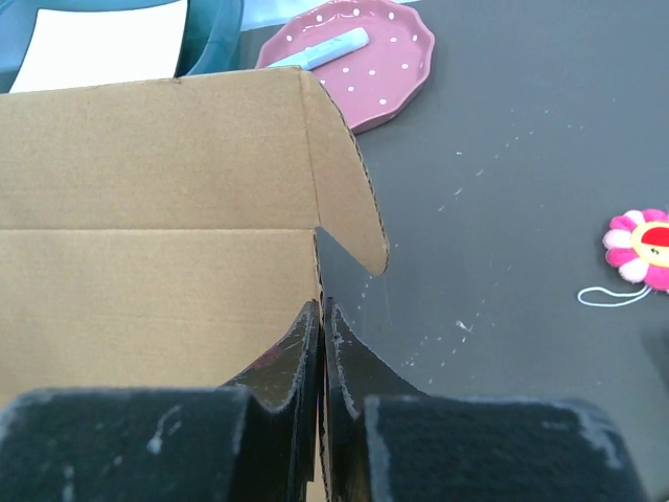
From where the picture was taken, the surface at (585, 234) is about 0.324 metres away.
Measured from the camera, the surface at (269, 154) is 0.150 metres away.
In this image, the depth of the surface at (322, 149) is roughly 0.145 metres.
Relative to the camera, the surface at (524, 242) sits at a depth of 0.333 metres.
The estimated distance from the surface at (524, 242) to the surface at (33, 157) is 0.327 metres.
